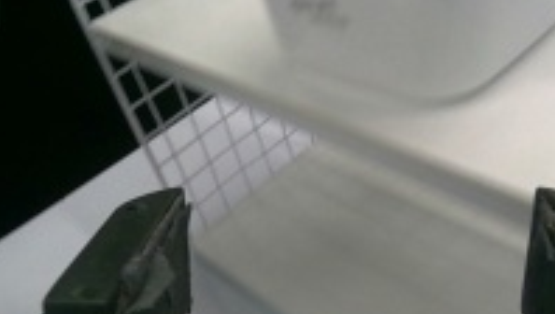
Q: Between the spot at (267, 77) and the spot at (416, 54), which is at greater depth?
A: The spot at (267, 77).
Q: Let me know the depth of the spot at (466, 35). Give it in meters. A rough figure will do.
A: Approx. 0.22 m.
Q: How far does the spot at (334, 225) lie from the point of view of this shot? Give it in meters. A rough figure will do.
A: Approx. 0.45 m.
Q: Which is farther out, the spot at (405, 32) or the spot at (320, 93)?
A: The spot at (320, 93).
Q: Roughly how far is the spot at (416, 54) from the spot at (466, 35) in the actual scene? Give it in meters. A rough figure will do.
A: Approx. 0.02 m.
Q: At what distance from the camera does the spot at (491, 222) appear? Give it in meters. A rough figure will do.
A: Approx. 0.41 m.
